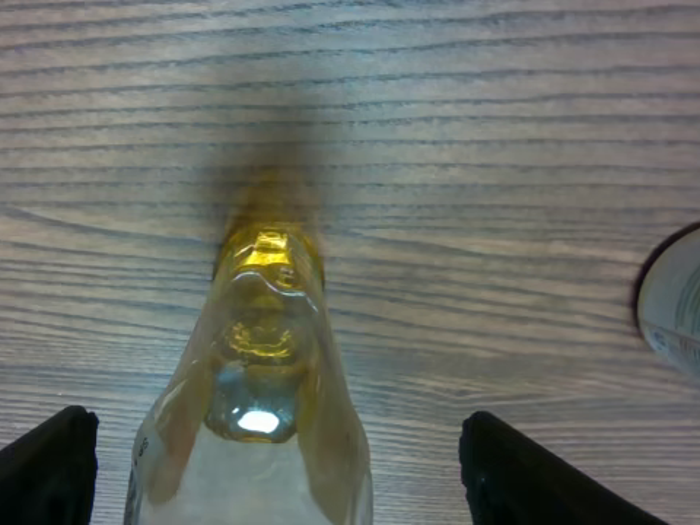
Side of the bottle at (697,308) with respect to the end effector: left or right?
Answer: right
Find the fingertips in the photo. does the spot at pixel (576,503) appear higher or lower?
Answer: lower
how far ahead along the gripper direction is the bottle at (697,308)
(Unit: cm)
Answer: 7.8 centimeters
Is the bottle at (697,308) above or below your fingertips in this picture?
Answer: above
